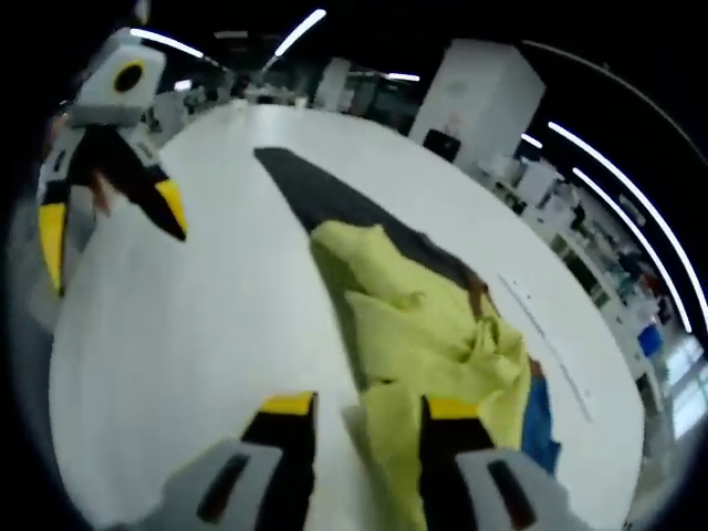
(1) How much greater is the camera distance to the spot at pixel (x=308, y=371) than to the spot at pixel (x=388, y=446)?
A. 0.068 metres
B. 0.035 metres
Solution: B.
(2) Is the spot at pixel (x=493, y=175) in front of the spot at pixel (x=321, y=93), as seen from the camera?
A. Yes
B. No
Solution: A.
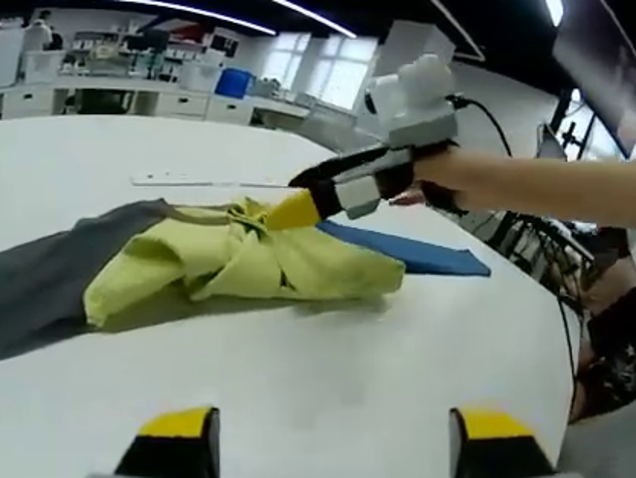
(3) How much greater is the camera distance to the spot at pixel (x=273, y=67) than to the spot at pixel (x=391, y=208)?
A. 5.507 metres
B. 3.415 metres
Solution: A.
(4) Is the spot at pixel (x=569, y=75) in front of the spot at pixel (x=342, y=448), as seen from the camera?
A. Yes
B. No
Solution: B.
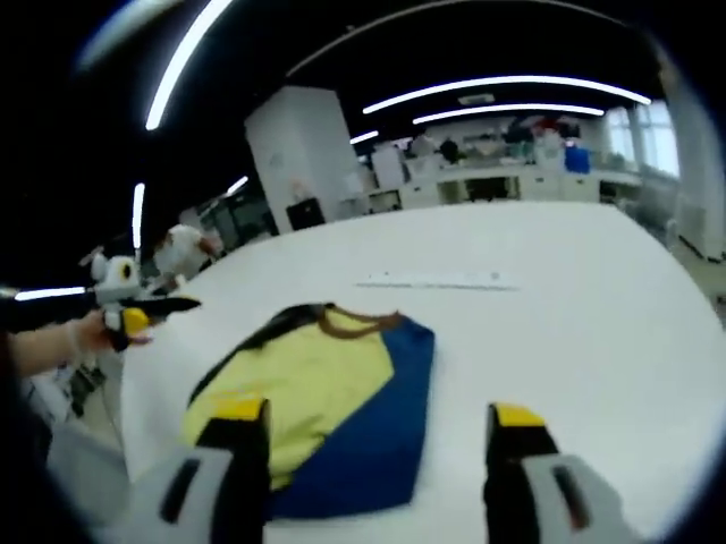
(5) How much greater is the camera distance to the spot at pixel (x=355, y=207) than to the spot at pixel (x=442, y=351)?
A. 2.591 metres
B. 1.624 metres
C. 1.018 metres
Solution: A.
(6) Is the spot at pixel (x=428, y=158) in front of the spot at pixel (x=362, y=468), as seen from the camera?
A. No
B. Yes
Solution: A.
